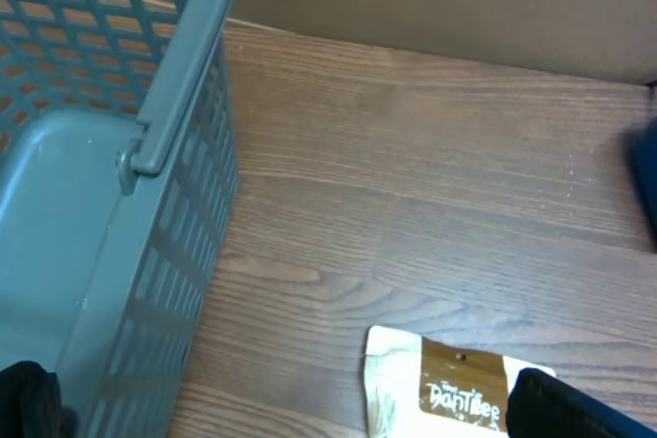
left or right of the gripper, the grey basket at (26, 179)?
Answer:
I'd say left.
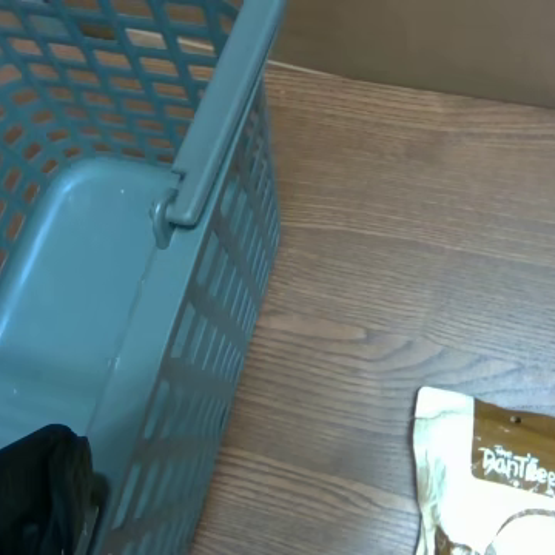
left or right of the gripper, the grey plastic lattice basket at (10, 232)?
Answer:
I'd say left.
